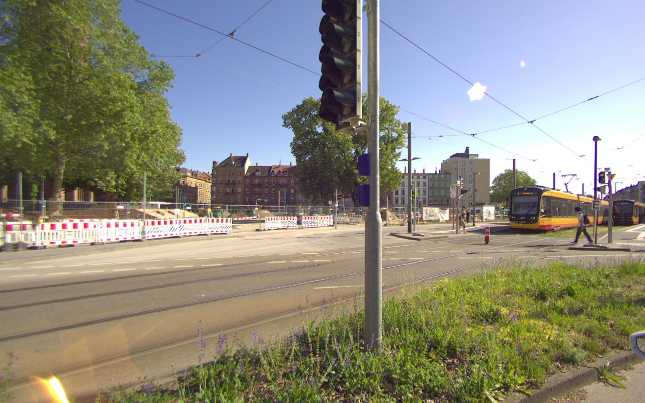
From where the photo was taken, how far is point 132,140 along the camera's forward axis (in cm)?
2882

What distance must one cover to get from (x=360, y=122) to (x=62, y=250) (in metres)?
13.3

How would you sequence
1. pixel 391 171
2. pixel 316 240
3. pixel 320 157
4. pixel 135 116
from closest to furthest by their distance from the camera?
pixel 316 240 < pixel 135 116 < pixel 320 157 < pixel 391 171

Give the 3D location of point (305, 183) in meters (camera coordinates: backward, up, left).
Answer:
(-52.12, 3.02, 3.07)

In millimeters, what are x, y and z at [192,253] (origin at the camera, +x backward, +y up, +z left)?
(-11119, -1593, 4439)

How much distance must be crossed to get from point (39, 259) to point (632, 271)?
15451mm

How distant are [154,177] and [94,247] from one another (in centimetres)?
3056

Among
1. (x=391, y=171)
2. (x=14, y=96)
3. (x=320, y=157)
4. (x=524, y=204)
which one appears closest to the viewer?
(x=14, y=96)

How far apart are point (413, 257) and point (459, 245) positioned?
183 inches

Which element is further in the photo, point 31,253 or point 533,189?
point 533,189

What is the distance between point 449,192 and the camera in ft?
88.3

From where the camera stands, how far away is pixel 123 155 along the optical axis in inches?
1071

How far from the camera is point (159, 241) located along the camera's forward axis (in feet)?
51.9

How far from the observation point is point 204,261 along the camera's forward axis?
929cm

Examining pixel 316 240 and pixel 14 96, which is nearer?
pixel 316 240

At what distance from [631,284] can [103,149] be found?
31.4 metres

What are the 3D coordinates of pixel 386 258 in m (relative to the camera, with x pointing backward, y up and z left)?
(-9.77, -1.56, -1.83)

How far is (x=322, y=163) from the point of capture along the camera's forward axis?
4964 cm

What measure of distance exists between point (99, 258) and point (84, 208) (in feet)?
180

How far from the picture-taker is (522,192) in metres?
25.3

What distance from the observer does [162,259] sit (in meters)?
9.90

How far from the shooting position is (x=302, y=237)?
1786 cm

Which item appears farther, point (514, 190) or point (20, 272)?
point (514, 190)
